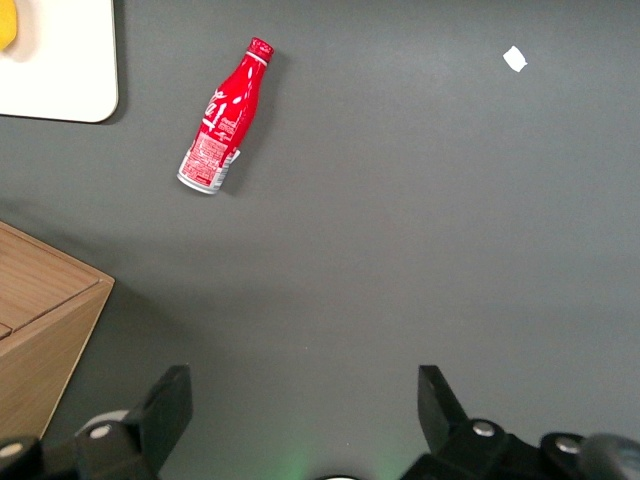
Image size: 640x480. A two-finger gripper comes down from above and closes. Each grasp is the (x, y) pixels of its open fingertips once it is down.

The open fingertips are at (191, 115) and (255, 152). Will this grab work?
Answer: Yes

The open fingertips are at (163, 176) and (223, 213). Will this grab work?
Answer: No

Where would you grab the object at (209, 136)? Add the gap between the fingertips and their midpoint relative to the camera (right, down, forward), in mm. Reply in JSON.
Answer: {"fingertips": [[205, 102], [256, 132]], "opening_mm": 70, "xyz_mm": [-112, -148, 462]}

